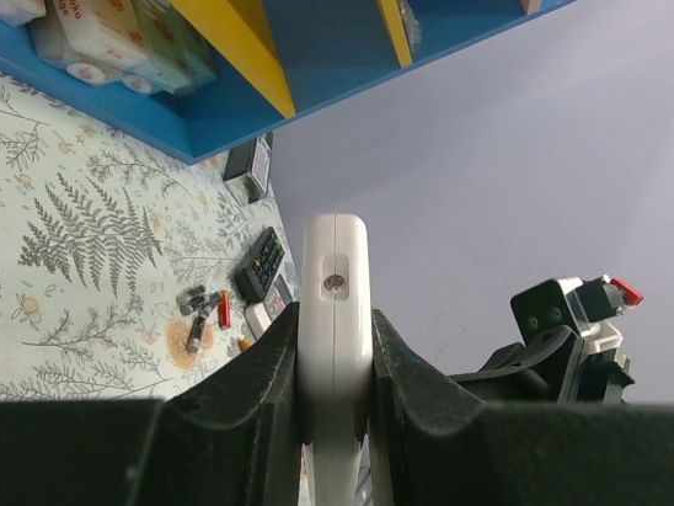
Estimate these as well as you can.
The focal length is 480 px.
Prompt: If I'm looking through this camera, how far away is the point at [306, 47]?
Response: about 53.2 centimetres

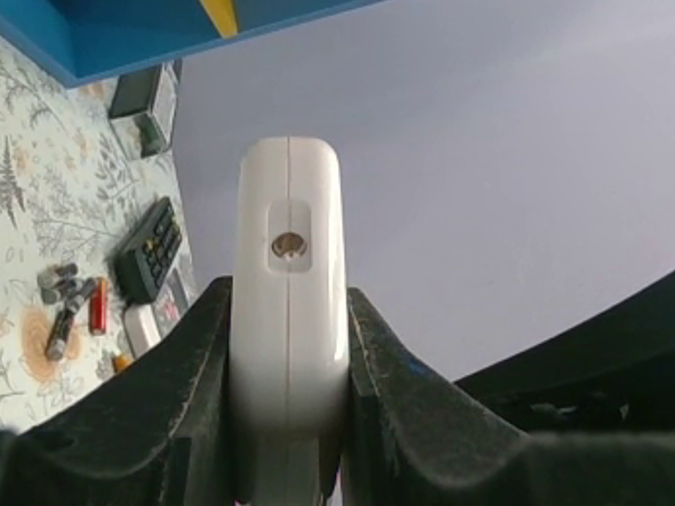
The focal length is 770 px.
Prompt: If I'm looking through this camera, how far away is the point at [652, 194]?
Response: about 84.0 centimetres

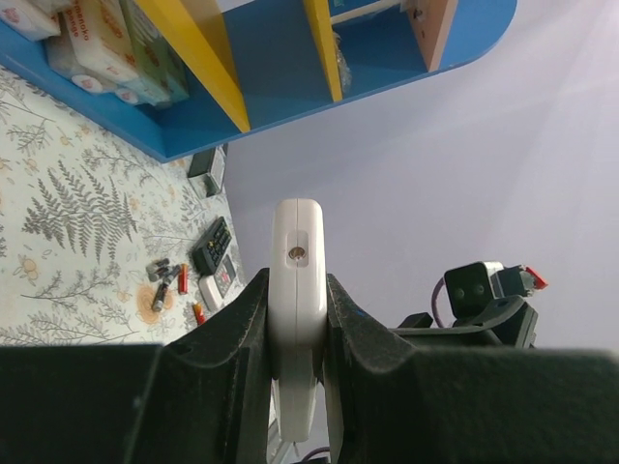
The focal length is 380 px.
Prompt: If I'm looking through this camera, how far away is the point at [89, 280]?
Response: about 34.2 centimetres

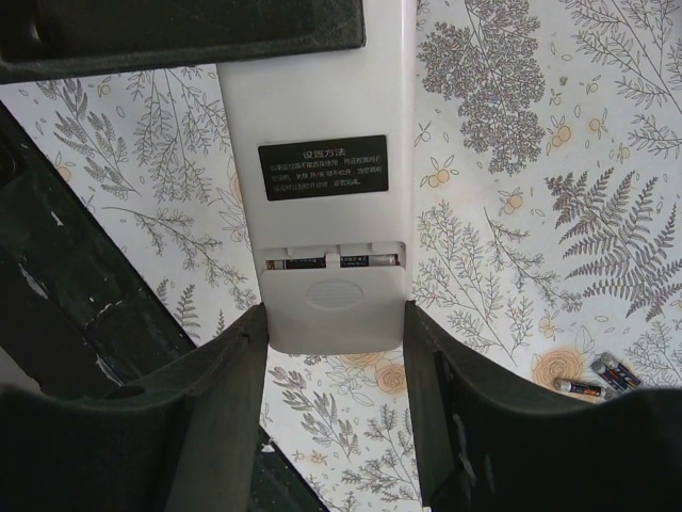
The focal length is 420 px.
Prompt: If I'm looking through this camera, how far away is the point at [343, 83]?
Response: about 11.0 centimetres

